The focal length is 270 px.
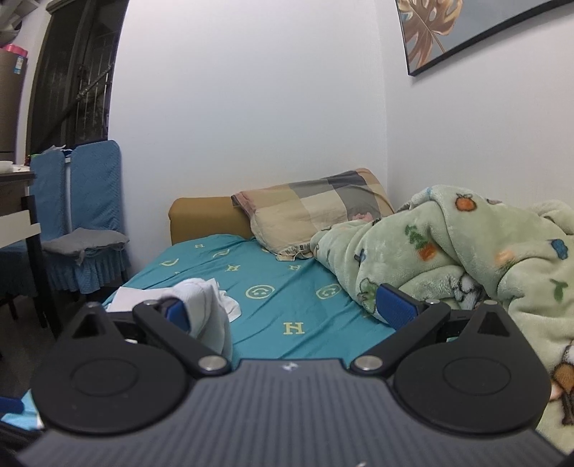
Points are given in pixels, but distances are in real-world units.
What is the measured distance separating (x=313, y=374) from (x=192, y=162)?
133.3 cm

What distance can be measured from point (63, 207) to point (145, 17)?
1.229 meters

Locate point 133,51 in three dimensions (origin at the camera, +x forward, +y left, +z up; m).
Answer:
(1.088, 0.910, 0.981)

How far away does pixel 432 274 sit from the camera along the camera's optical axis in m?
0.453

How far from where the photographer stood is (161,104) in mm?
1174

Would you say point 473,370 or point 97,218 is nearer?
point 473,370

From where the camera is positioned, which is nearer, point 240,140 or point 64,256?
point 64,256

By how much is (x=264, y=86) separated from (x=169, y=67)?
1.787 ft

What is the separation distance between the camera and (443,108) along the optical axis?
84.1 centimetres

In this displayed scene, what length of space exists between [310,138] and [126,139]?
98.8cm

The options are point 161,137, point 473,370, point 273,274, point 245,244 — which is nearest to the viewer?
point 473,370

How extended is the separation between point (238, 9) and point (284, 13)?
0.860ft

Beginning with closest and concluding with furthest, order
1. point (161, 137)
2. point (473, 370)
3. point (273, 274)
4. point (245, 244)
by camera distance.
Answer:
point (473, 370), point (273, 274), point (245, 244), point (161, 137)

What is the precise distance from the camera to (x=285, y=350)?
419 millimetres

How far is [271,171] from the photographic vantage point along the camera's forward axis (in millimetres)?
1287

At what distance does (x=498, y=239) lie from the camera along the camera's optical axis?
0.358m

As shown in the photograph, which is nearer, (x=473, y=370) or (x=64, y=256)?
(x=473, y=370)

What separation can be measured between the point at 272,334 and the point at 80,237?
1092mm

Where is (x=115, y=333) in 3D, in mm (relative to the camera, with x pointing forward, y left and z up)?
(63, 53, -33)

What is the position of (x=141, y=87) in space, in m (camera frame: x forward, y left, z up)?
(1.143, 0.814, 0.734)

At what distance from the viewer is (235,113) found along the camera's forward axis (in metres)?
1.225

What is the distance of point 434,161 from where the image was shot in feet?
3.142

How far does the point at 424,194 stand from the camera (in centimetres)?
58.6
